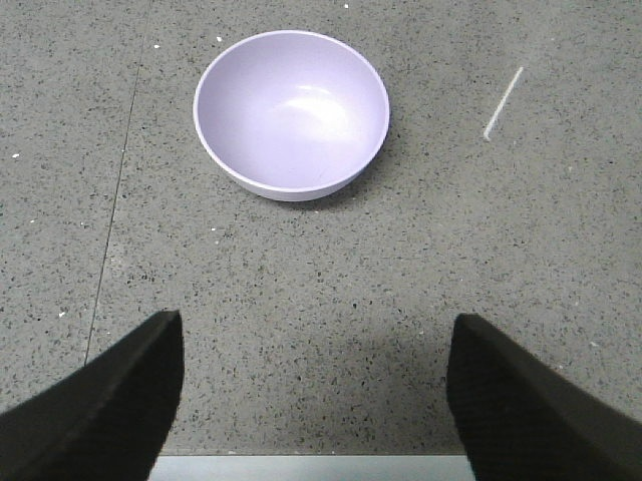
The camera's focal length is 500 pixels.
<question>Compute the displacement from the fingertips to the bowl in the end-effector frame. Report lengths in centimetres.</question>
<answer>left: 2, up: 2, forward: 30</answer>
